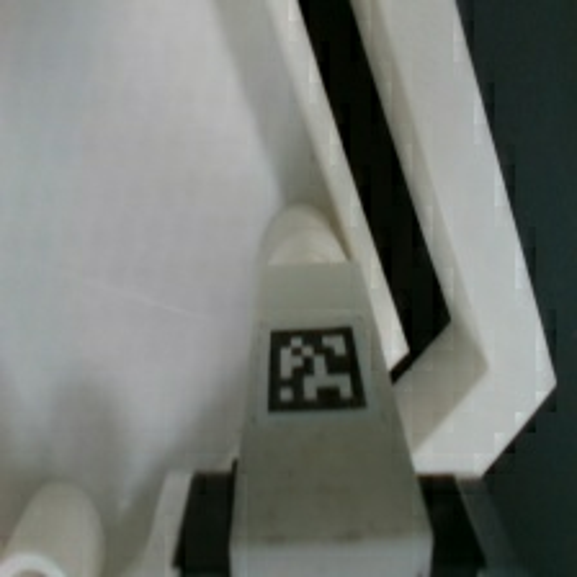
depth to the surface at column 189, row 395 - 16 centimeters
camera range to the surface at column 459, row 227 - 14 centimeters
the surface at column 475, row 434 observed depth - 15 centimeters
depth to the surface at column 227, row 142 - 15 centimeters
